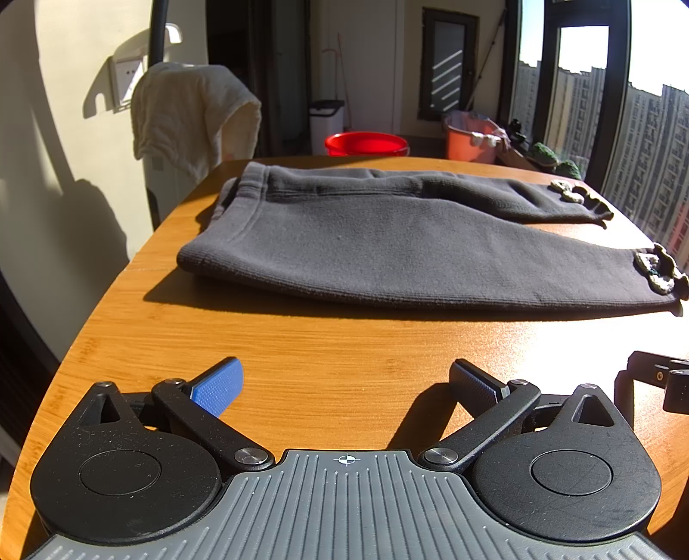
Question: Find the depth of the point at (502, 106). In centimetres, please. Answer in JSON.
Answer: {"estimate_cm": 201.1}

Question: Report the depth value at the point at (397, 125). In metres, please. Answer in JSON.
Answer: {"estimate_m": 2.273}

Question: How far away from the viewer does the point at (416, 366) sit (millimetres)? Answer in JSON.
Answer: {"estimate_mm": 158}

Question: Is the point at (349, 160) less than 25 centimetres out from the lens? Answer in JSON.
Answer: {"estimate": false}

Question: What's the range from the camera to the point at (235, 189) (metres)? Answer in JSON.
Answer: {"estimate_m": 0.283}

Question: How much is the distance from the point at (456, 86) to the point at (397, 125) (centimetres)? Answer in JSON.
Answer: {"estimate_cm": 57.7}

